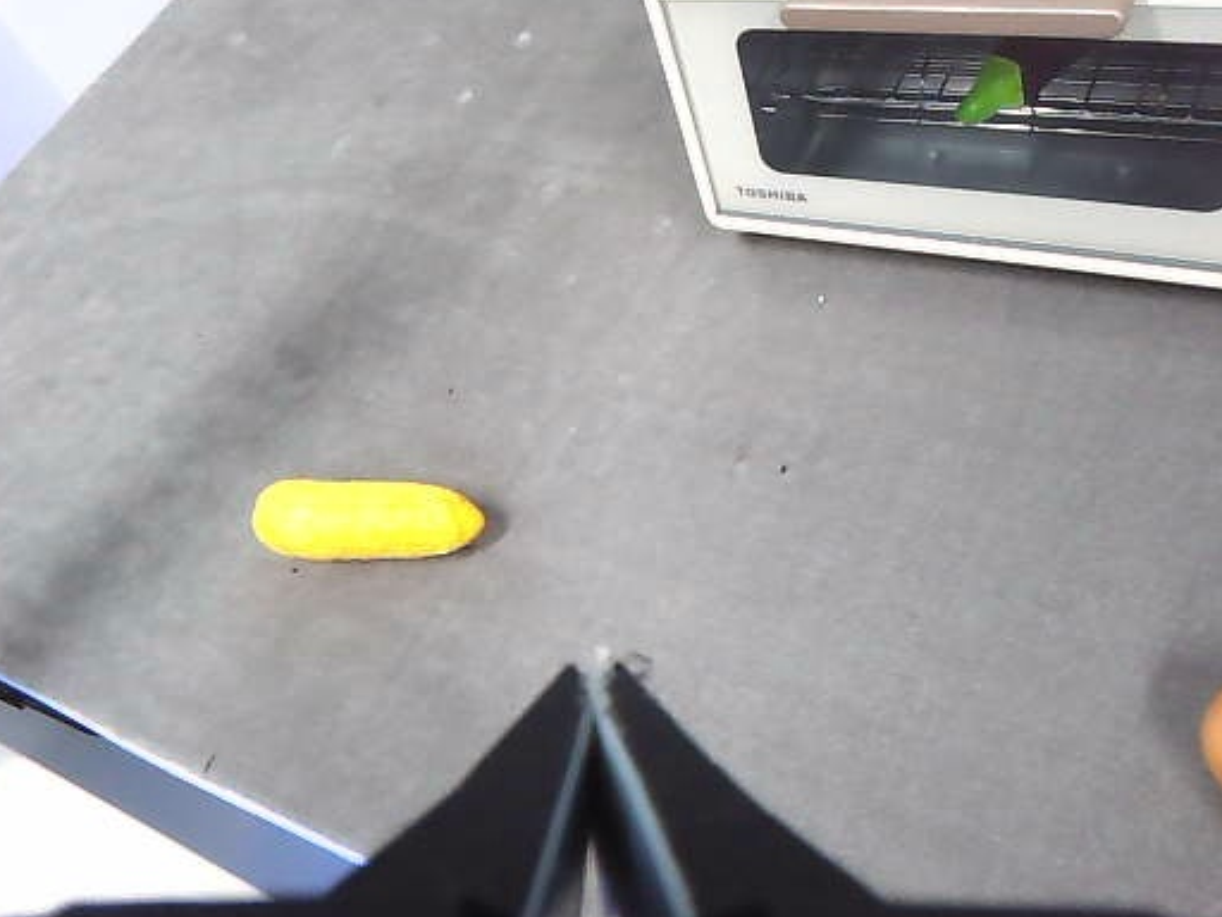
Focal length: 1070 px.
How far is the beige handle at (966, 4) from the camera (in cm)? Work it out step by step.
Actual size ≈ 13.0 cm
Edge pixels: (786, 4), (1132, 4)
Size in the image = 1132 - 786 = 346 px
Distance from the camera = focal length · actual size / size in the image = 1070 · 13.0 / 346 = 40.2 cm
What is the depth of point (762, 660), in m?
0.495
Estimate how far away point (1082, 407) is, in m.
0.518
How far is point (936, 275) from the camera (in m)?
0.587
